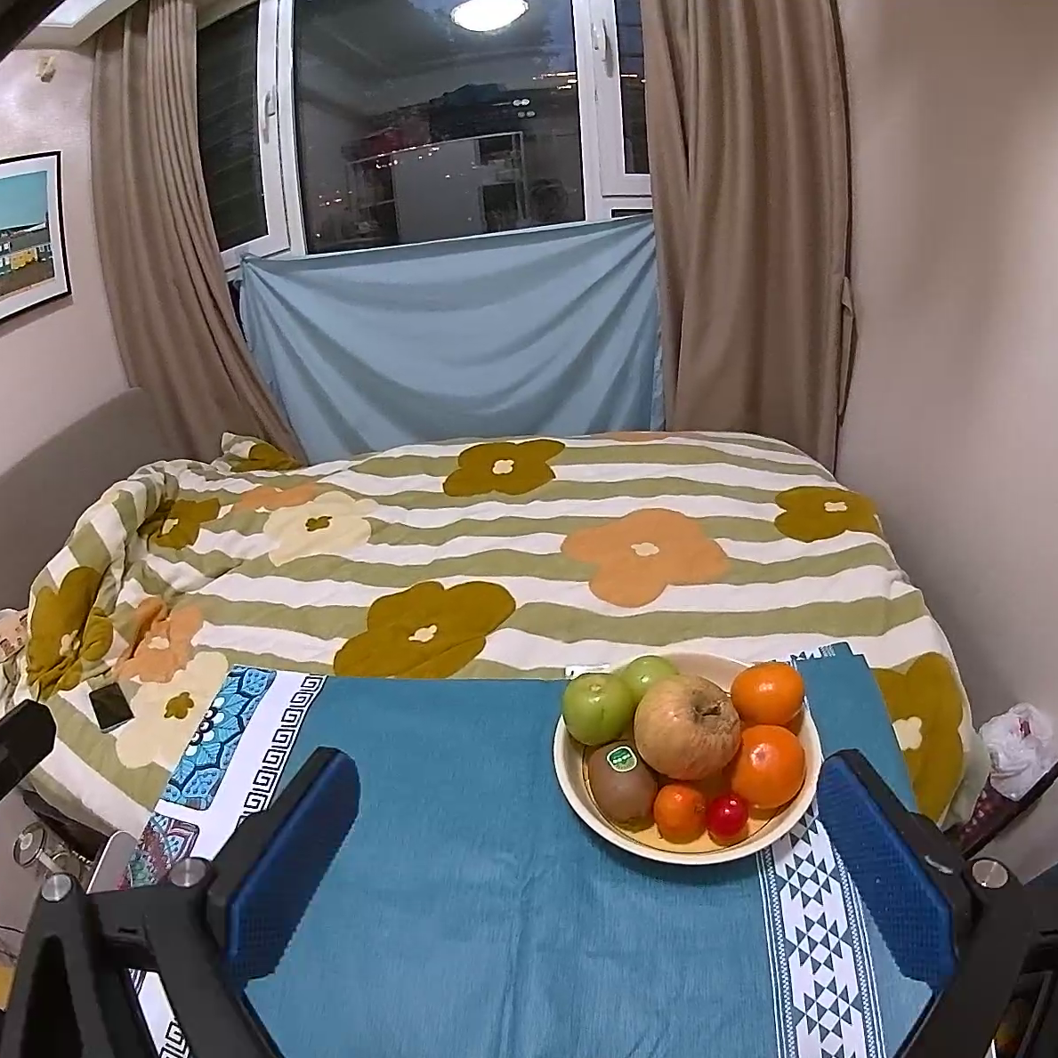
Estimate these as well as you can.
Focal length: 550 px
Q1. relative to the cream bowl near x=792, y=815, is the kiwi near x=617, y=781 left or right in the picture?
A1. Left.

Q2. Right or left? Which way must the red cherry tomato near x=728, y=811 be moved for it to appear horizontally centred in the photo?
A2. Left.

Q3. Looking at the gripper camera image, is the brown apple near x=685, y=728 narrower than 3 cm?
A3. No.

Q4. Using the wrist camera's axes, express the position of the kiwi near x=617, y=781 relative to the brown apple near x=685, y=728 as left/right, up/down and forward/back distances. In cm, please.
A4. 4.1 cm left, then 4.4 cm down, then 2.7 cm forward.

Q5. Which 3D move takes the small orange fruit near x=678, y=811 to the cream bowl near x=792, y=815, stated as camera left/right, up/down and forward/back distances? In cm, please.
A5. 7.8 cm right, then 0.4 cm down, then 1.2 cm back.

Q6. Is the kiwi near x=617, y=781 small enough across to fit between gripper fingers set to 10 cm?
A6. Yes.

